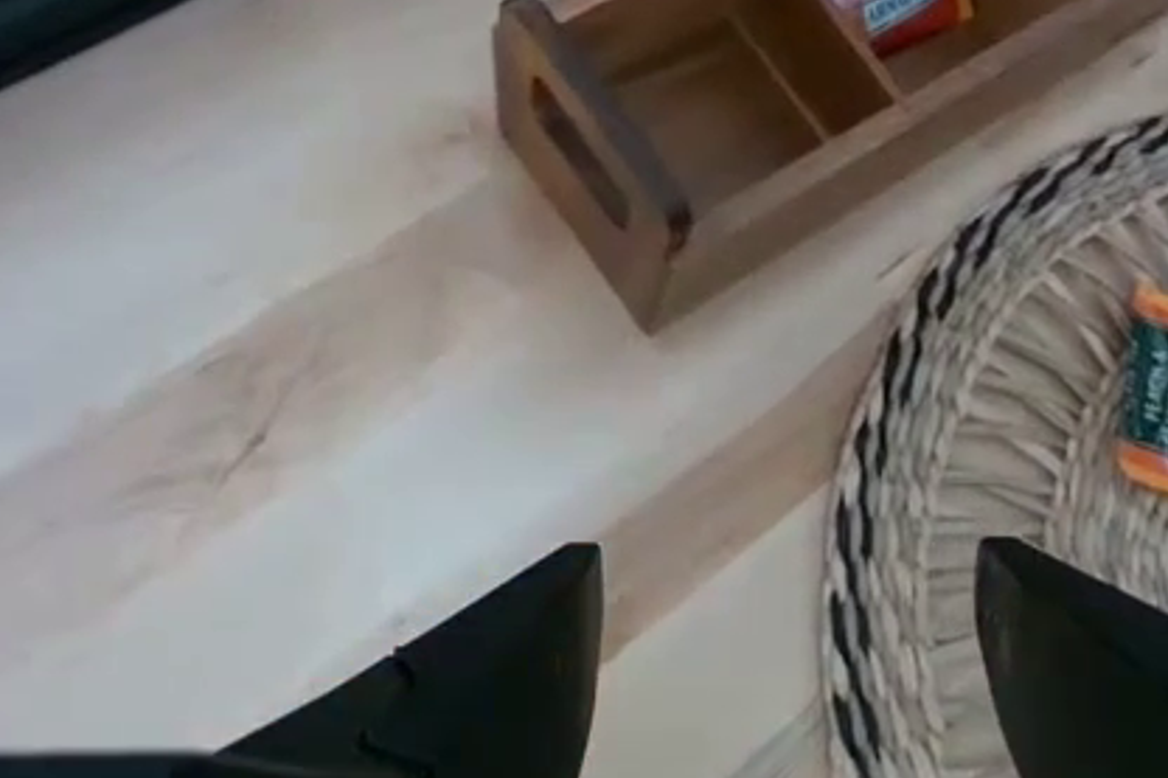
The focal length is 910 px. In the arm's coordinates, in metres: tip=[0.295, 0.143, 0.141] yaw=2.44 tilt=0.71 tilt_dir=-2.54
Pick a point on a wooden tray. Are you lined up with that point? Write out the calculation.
Wooden tray: at (711, 119)
Spot straight below the gripper: (638, 670)
Gap right in the image ≈ 0.016 m
Gap up in the image ≈ 0.160 m
Image right, in the arm's axes = (cos(yaw), sin(yaw)) = (cos(2.44), sin(2.44)) = (-0.764, 0.645)
Image up, in the arm's axes = (-sin(yaw), cos(yaw)) = (-0.645, -0.764)
Move = gap right × image right + gap up × image up = 0.016 × (-0.764, 0.645) + 0.160 × (-0.645, -0.764) = (-0.115, -0.112) m
New position = tip + move = (0.295, 0.143) + (-0.115, -0.112) = (0.180, 0.031) m
Distance to move = √((-0.115)² + (-0.112)²) = 0.161 m
Lined up (within 0.02 m)? 0.161 ≥ 0.02, so no
